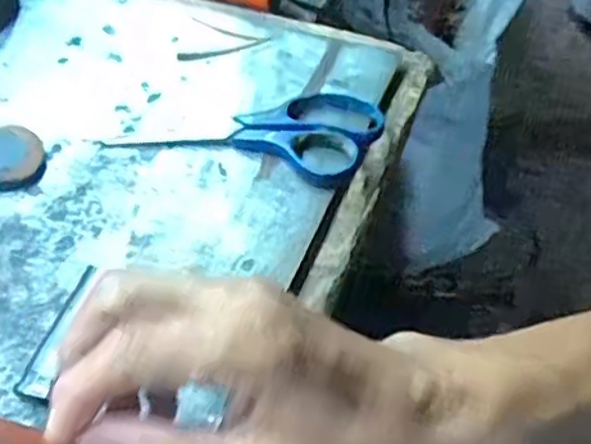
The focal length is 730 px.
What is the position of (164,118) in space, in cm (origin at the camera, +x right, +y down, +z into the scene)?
(-8.8, -6.9, 48.8)

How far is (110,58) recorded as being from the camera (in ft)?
1.726

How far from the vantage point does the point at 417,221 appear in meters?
1.366

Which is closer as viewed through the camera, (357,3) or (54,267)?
(54,267)

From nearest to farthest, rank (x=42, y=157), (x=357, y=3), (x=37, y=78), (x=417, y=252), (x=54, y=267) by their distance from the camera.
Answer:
(x=54, y=267)
(x=42, y=157)
(x=37, y=78)
(x=357, y=3)
(x=417, y=252)

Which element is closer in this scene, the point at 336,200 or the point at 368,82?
the point at 336,200

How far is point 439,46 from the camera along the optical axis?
928mm

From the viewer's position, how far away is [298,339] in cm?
23.3

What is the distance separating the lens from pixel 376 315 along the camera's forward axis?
4.706ft

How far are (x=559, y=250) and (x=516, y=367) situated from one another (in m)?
1.372

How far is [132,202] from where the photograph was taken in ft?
1.445

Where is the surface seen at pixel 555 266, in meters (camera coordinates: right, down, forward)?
(0.544, 0.093, 1.548)

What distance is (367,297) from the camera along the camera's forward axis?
4.668 ft

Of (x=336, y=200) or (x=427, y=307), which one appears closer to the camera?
(x=336, y=200)

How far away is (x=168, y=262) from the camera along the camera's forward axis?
1.349ft

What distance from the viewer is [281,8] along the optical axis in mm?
592

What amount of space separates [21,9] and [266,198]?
27.4 centimetres

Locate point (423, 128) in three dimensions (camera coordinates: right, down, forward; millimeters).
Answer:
(203, -148, 1166)

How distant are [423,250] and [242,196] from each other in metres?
1.011

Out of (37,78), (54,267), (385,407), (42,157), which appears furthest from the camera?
(37,78)

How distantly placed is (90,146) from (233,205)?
108mm

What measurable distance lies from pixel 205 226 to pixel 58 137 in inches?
4.96

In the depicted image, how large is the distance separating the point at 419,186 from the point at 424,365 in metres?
1.046
